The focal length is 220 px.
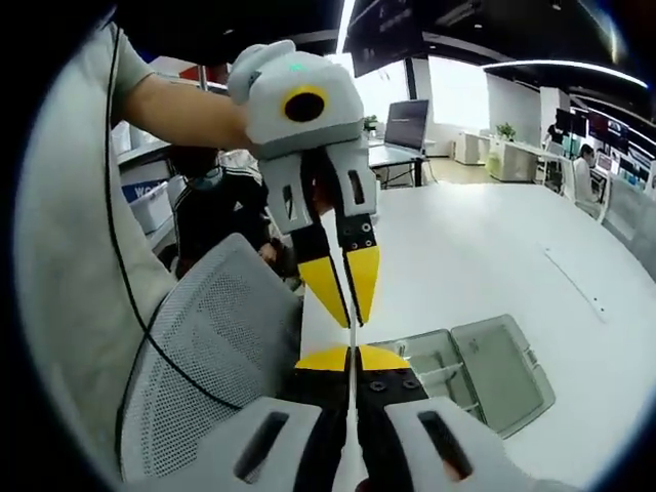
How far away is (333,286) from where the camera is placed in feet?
0.418

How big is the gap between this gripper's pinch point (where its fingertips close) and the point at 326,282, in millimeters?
42

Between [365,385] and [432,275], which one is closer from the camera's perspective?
[365,385]

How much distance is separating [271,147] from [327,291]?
0.096 meters

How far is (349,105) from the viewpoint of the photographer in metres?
0.103

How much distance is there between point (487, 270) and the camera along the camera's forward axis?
36.1cm

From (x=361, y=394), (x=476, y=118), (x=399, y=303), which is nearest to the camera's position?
(x=361, y=394)

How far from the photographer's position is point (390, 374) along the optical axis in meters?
0.078

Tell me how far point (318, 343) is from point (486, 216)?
0.569 metres

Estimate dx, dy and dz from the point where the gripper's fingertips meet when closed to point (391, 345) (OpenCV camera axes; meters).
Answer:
(0.047, 0.060, 0.111)

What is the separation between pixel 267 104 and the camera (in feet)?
0.308

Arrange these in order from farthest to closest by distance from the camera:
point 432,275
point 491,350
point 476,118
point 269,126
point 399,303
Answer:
point 476,118 → point 432,275 → point 399,303 → point 491,350 → point 269,126

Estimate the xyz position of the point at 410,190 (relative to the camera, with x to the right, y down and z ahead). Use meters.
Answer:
(0.253, -0.222, 0.759)

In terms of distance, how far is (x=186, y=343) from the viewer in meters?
0.169

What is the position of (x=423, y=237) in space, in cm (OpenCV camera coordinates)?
(19.2, -3.0, 48.7)

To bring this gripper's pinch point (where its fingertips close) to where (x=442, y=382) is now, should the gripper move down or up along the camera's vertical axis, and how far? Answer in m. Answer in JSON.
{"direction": "down", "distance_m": 0.109}

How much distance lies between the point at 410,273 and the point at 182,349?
0.375m

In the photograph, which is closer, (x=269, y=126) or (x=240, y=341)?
(x=269, y=126)

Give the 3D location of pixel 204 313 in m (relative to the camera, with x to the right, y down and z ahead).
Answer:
(-0.160, 0.073, 0.208)

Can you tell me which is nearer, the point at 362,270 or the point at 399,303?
the point at 362,270

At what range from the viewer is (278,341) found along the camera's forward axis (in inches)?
11.52

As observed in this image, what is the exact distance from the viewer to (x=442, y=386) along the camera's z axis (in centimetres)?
20.7

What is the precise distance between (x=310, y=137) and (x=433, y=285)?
323 mm

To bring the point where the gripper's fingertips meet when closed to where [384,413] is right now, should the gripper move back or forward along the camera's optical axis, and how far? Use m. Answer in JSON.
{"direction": "back", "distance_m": 0.075}

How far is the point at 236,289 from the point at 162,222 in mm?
1485

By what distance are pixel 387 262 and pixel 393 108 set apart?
2.867 feet

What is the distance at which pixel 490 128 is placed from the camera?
330.3 centimetres
